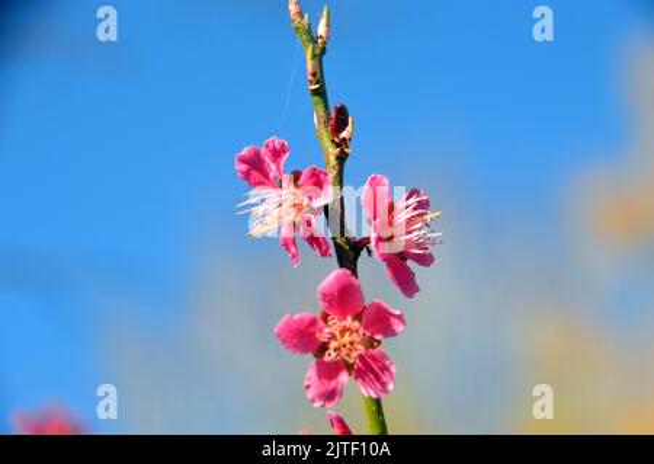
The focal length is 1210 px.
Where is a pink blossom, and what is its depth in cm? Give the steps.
Position in the image: (343, 341)
Endpoints: (337, 269), (337, 402)
Apparent span = 402 - 269 = 133 px
Actual span: about 2.5 cm
Depth = focal length * actual span / apparent span = 1210 * 2.5 / 133 = 22.7 cm
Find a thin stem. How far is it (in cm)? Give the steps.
Position in the image: (337, 178)
Endpoints: (305, 15), (378, 434)
Apparent span = sqrt((378 - 305)^2 + (434 - 15)^2) = 425 px
Actual span: about 7.9 cm
Depth = focal length * actual span / apparent span = 1210 * 7.9 / 425 = 22.5 cm
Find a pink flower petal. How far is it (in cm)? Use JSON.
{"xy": [300, 333], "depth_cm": 23.1}
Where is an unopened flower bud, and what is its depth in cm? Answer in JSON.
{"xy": [324, 26], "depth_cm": 23.2}
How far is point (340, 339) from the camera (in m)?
0.231
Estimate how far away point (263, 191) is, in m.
0.249
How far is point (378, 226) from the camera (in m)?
0.233
